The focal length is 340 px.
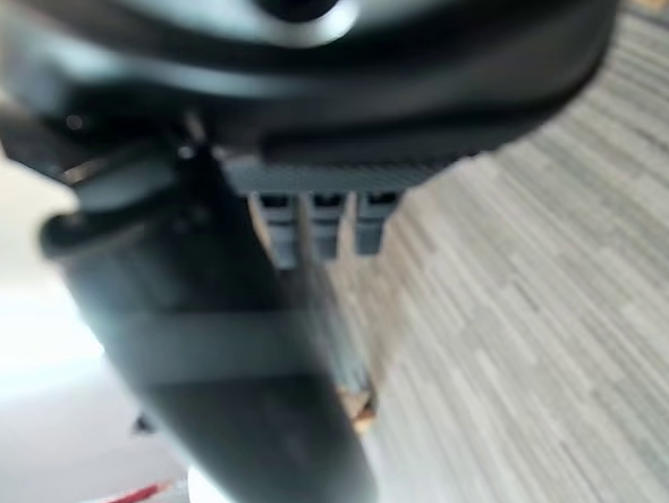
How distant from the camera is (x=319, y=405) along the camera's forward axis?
85 mm

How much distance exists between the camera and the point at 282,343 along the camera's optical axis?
7.7 cm

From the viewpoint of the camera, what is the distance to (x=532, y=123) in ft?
0.217

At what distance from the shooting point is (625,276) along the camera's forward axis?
54.9 cm

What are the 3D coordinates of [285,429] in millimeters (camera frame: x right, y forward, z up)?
(-12, 80, -42)

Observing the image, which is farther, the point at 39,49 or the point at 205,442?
the point at 205,442

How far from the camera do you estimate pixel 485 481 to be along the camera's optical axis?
830 mm

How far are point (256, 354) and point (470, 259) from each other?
0.833 meters

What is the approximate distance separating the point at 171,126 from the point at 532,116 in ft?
0.216

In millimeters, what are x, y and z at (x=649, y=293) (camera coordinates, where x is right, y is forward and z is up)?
(468, 520, -63)

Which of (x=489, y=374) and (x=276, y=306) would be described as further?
(x=489, y=374)

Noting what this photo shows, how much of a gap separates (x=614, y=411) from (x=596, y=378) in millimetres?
53

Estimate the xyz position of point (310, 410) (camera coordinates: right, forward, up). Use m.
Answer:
(-0.006, 0.083, -0.039)

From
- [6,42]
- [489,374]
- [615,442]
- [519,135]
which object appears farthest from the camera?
[489,374]

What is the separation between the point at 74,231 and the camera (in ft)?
0.202

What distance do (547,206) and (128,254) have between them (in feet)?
2.460

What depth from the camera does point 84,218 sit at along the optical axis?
0.062 m

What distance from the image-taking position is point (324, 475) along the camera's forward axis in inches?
3.48

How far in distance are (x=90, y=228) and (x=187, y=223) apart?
1.7 centimetres

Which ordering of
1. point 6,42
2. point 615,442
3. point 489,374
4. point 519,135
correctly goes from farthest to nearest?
1. point 489,374
2. point 615,442
3. point 519,135
4. point 6,42

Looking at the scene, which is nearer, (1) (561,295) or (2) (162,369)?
(2) (162,369)

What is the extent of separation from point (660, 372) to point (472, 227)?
1.387 ft

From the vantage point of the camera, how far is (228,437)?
76 millimetres
